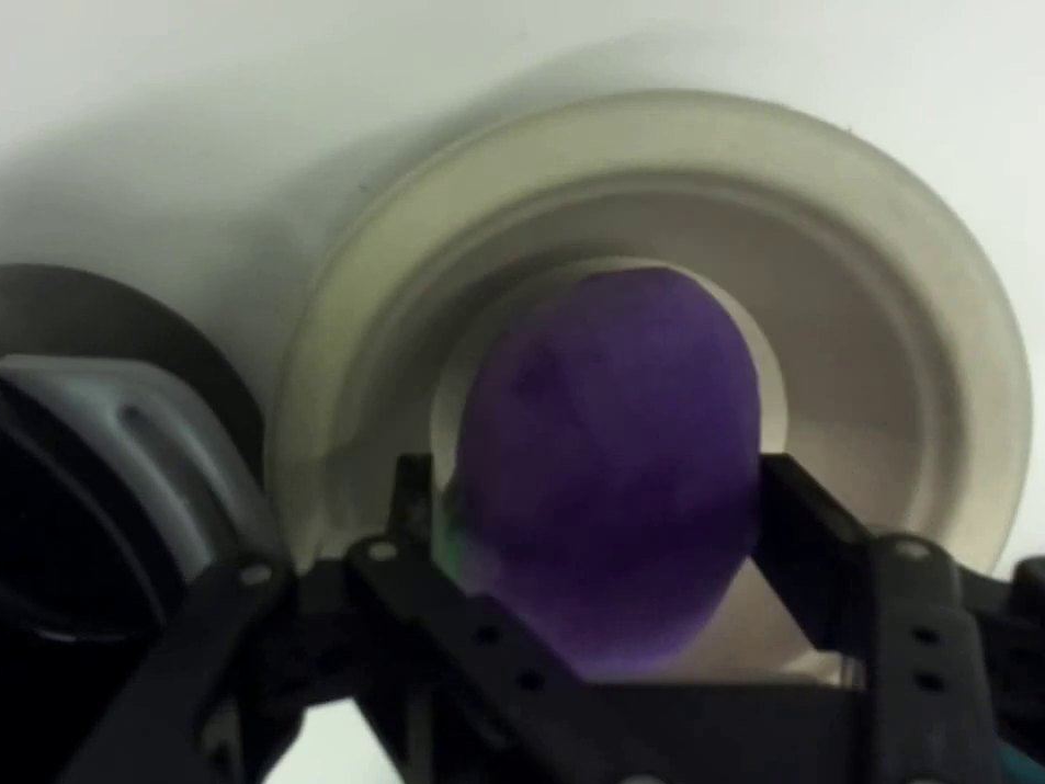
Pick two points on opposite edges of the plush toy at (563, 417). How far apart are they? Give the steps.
Real size ≈ 7.9 cm
Opposite edges: (460, 342), (750, 555)
Size in the image = sqrt((750 - 460)^2 + (555 - 342)^2) = 360 px
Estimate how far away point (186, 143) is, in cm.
18.5
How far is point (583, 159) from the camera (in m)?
0.146
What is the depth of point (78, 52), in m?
0.180
